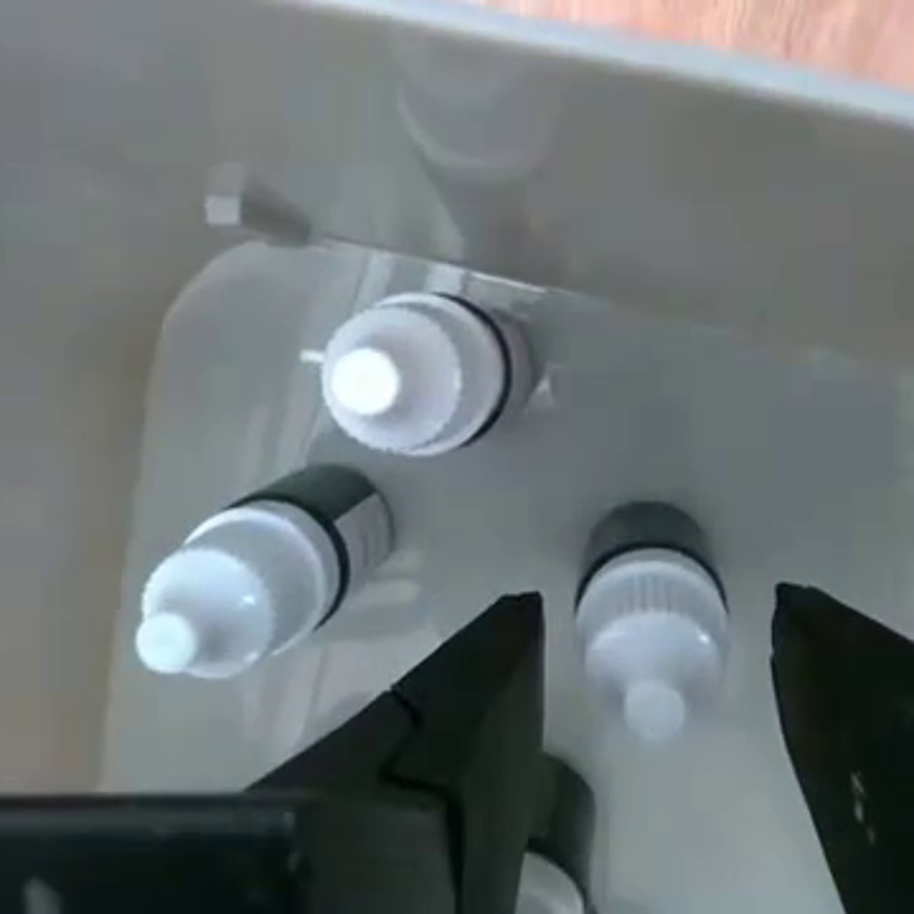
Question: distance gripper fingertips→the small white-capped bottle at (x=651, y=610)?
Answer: 2.8 cm

